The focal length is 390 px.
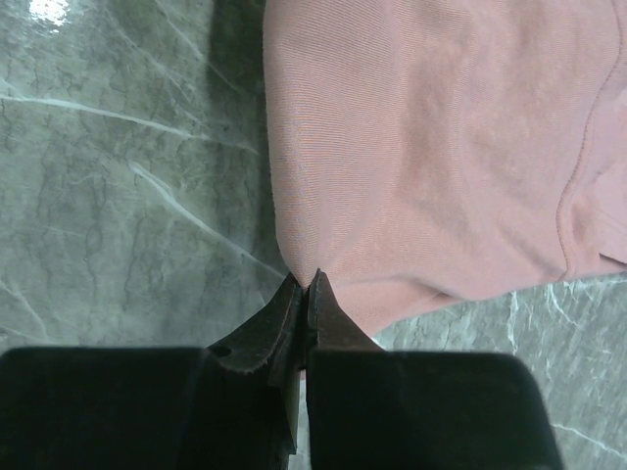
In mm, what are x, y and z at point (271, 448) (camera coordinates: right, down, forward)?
(-9, 39, 69)

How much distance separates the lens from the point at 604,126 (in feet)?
0.70

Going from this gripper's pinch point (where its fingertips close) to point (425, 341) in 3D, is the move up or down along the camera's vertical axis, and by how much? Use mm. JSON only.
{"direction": "down", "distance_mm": 47}

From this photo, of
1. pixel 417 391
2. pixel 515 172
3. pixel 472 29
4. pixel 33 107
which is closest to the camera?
pixel 417 391

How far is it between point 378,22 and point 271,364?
0.427 feet

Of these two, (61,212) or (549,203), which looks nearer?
(61,212)

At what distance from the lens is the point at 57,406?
0.101 feet

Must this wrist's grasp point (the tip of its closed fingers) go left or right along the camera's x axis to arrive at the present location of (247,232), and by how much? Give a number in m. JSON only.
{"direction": "left", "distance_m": 0.027}

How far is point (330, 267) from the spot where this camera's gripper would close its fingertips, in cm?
1.4

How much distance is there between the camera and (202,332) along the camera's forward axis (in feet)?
0.57

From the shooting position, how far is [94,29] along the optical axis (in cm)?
13.1

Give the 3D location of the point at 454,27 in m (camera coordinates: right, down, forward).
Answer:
(0.056, -0.086, 0.160)

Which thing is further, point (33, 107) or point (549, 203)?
point (549, 203)

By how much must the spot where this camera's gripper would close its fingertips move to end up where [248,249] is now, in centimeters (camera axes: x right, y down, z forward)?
(-2.7, -1.1, 2.4)

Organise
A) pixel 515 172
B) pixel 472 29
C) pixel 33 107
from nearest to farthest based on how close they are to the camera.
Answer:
pixel 33 107 → pixel 472 29 → pixel 515 172

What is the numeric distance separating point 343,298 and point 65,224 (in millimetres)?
115

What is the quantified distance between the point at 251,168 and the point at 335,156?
0.130 ft

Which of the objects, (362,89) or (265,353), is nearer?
(265,353)

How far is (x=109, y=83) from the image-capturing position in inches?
5.37

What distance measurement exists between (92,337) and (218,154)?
0.09 metres

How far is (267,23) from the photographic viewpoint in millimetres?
132

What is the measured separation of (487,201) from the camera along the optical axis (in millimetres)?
196

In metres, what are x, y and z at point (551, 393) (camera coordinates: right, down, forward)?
(0.185, 0.129, 0.306)

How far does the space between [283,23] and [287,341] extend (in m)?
0.10

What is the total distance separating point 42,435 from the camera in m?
0.03

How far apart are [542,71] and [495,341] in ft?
0.56

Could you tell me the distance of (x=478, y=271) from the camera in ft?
0.67
